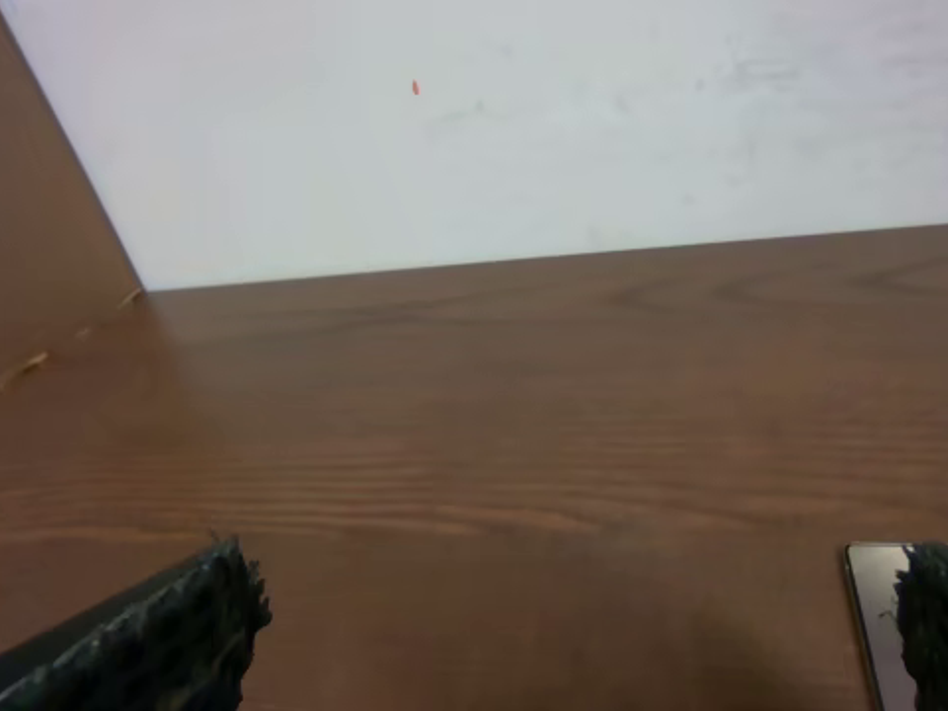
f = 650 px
How far does the phone sit from the gripper fingertips? I need it in cm. 23.4
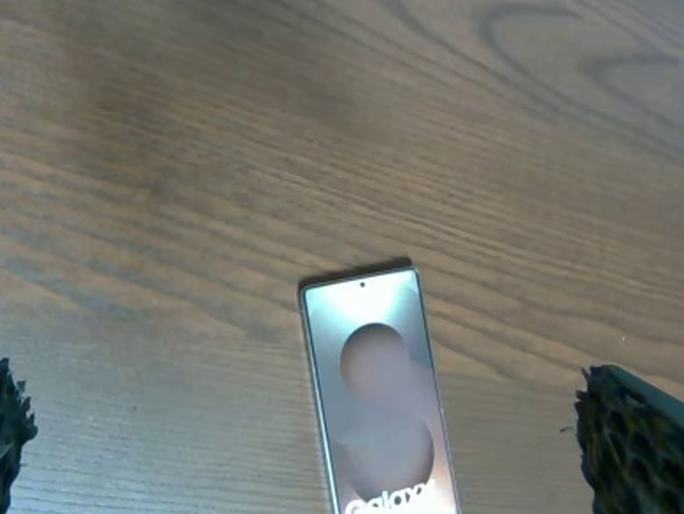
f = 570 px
How far does the phone sit from the gripper fingertips? I need it in cm. 26.6
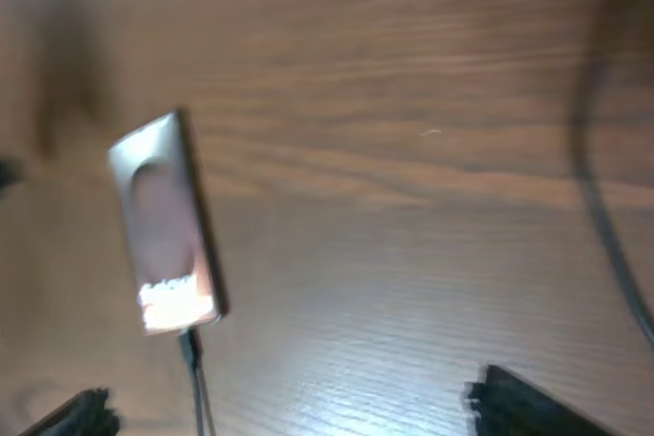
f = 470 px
How far does the phone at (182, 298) sit from the gripper fingertips? I need it in cm. 27.4
